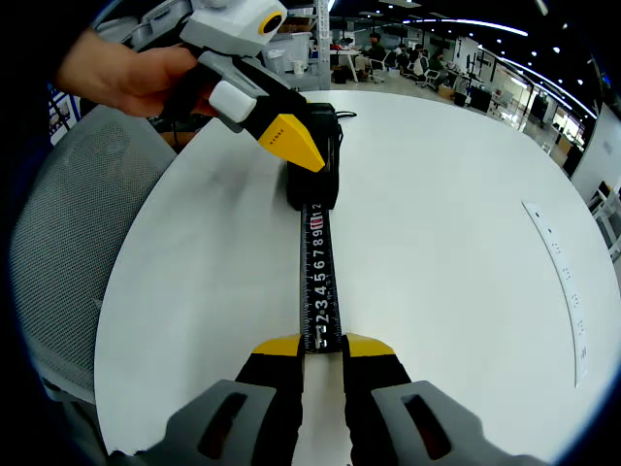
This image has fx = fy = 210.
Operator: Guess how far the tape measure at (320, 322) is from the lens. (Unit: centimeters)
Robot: 12
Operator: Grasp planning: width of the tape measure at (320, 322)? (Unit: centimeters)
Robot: 2
